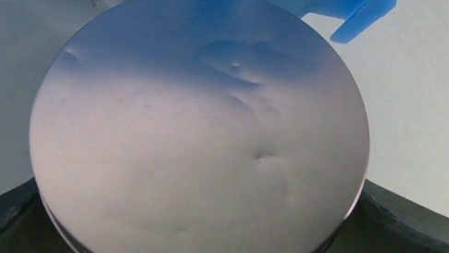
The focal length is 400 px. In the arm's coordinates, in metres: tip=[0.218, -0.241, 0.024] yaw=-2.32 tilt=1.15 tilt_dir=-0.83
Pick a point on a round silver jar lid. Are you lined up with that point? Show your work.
Round silver jar lid: pixel (199, 140)
Spot straight below the gripper: (202, 160)
Error right in the picture ≈ -0.010 m
Error up in the picture ≈ -0.004 m
Picture right, in the arm's axes = (cos(yaw), sin(yaw)) = (cos(-2.32), sin(-2.32)) = (-0.681, -0.732)
Picture up, in the arm's axes = (-sin(yaw), cos(yaw)) = (0.732, -0.681)
Move = error right × picture right + error up × picture up = -0.010 × (-0.681, -0.732) + (-0.004) × (0.732, -0.681) = (0.004, 0.010) m
Target = tip + move = (0.218, -0.241) + (0.004, 0.010) = (0.222, -0.231) m
Distance to move = √(0.004² + 0.010²) = 0.011 m
Lined up (within 0.02 m)? 0.011 < 0.02, so yes
